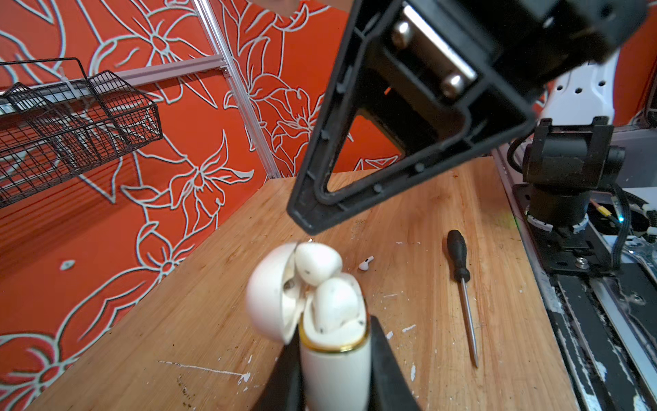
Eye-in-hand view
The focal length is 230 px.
Determine whether the earbud near (336, 298) is narrower than 3cm.
Options: No | Yes

Yes

How far into the scene is the black-handled screwdriver near (457, 249), counting from the camera?
Options: 34cm | 21cm

34cm

What's the spatial distance between the earbud near (336, 298) and the black-handled screwdriver near (457, 249)?
Options: 33cm | 8cm | 17cm

33cm

